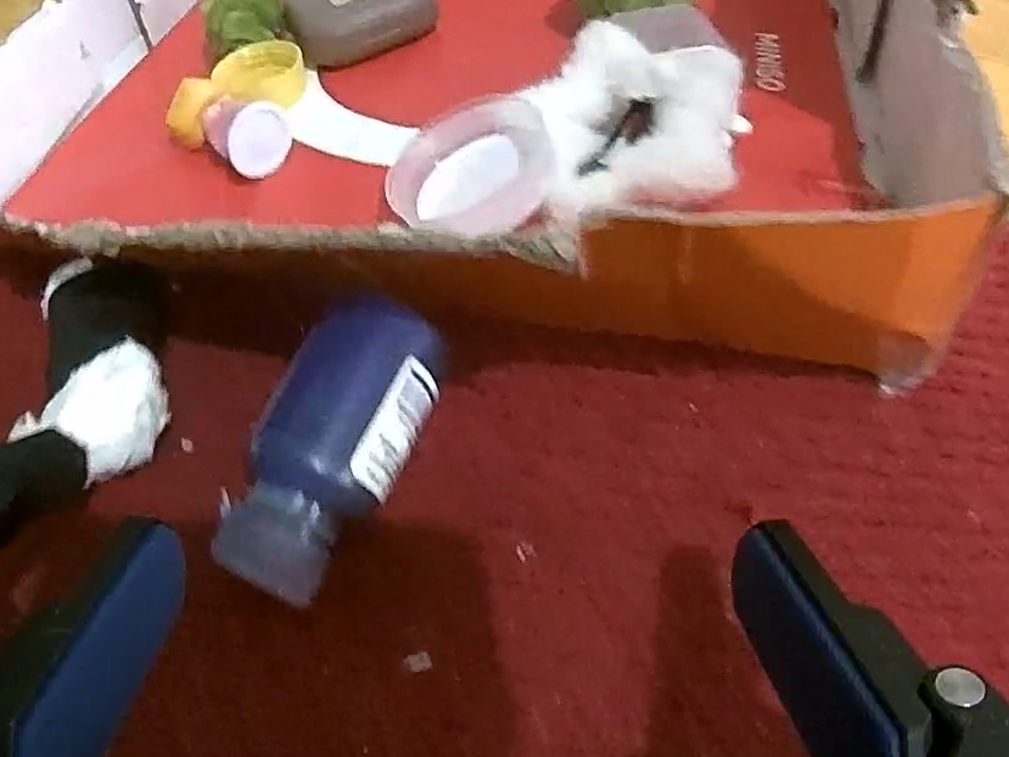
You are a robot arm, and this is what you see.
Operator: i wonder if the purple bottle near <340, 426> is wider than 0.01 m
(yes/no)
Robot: yes
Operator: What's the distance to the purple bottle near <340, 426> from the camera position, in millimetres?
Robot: 129 mm
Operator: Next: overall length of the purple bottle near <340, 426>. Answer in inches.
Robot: 2.2 in
